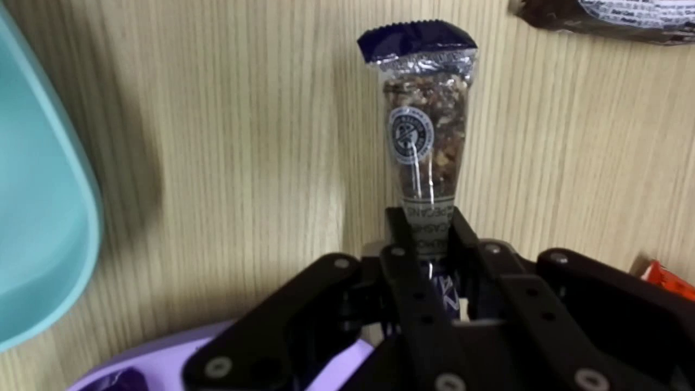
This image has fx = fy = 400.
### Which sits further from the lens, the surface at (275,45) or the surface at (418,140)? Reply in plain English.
The surface at (275,45) is more distant.

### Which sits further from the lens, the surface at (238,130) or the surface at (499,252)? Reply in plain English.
The surface at (238,130) is more distant.

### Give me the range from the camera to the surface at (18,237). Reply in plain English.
Roughly 185 mm.

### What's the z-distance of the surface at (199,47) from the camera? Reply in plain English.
175 mm or so.

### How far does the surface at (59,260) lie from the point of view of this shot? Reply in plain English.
I'd estimate 190 mm.

